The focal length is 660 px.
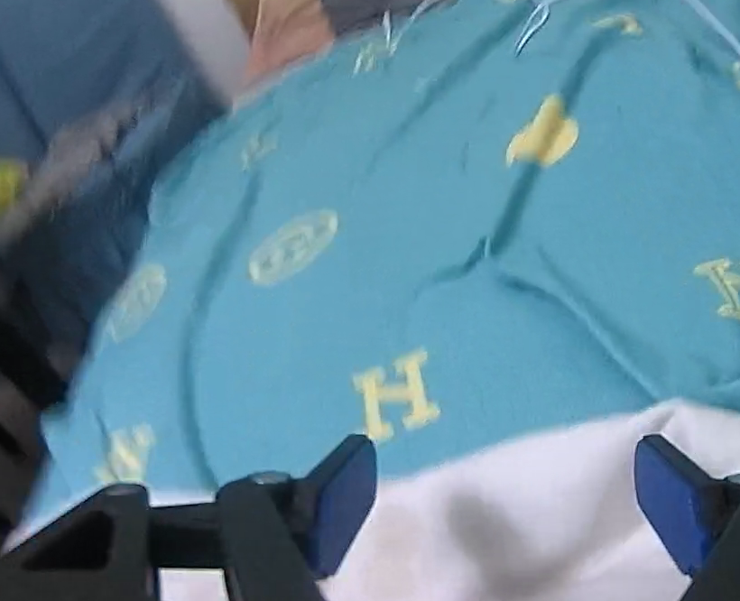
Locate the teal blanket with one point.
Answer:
(583, 199)

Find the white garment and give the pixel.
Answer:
(493, 524)

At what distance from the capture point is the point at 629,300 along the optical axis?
0.981 ft

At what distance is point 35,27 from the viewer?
1.190 meters

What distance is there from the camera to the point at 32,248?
3.330 ft

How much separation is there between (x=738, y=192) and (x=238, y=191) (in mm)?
448

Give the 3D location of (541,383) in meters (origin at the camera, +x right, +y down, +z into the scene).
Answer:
(0.075, 0.037, 0.290)

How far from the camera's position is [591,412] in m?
0.262

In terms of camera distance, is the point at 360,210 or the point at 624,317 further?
the point at 360,210

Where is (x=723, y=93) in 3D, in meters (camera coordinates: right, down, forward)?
(0.242, -0.147, 0.405)

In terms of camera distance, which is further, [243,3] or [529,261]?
[243,3]

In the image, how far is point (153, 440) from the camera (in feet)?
1.344

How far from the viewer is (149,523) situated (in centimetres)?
8.4

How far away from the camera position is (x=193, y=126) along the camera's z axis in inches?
45.26

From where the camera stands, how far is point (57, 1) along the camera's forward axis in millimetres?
1171

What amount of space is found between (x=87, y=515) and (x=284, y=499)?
0.030 m

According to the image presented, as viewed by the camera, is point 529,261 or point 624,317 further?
point 529,261

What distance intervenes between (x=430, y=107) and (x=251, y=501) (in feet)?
1.695

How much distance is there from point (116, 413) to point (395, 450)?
0.249 metres
